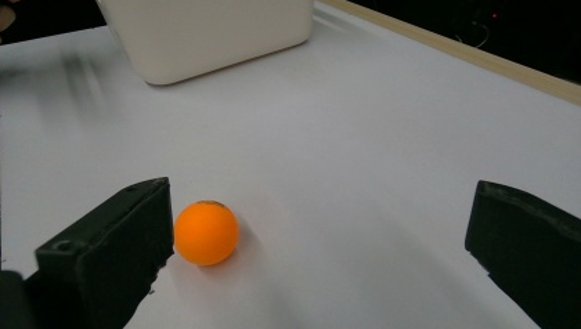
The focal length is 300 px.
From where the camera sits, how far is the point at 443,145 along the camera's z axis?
263mm

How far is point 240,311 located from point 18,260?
162 mm

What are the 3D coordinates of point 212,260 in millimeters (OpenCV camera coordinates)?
(-46, 57, 177)

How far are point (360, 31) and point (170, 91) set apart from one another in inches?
11.20

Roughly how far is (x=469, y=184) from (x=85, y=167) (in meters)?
0.324

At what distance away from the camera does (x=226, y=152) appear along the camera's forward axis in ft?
0.892

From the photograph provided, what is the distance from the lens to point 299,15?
0.388 metres

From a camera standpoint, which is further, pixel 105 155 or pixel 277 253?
pixel 105 155

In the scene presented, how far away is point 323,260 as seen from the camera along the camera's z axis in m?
0.196

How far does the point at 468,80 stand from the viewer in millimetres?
335

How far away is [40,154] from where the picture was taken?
27.8cm

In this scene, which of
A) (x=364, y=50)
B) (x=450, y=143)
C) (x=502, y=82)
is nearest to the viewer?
(x=450, y=143)

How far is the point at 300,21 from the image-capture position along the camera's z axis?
0.394 meters

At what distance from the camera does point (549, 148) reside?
0.254 metres

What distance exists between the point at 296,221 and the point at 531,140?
0.724 ft

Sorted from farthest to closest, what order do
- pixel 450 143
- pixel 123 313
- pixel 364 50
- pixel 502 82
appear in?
pixel 364 50 → pixel 502 82 → pixel 450 143 → pixel 123 313

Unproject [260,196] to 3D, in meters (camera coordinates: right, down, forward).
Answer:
(-0.023, 0.026, 0.235)

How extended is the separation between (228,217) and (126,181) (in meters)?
0.123

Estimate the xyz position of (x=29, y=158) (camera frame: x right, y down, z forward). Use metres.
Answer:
(-0.242, -0.006, 0.275)

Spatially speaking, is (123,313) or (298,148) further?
(298,148)

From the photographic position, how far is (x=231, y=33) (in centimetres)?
34.8

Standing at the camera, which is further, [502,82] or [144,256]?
[502,82]

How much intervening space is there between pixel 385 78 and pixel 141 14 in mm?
265
